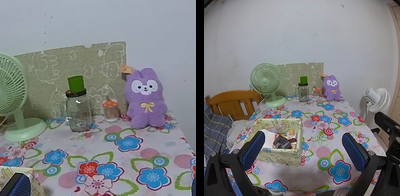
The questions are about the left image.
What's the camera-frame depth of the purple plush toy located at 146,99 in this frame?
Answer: around 0.690 m
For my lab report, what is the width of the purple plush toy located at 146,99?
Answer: around 0.129 m
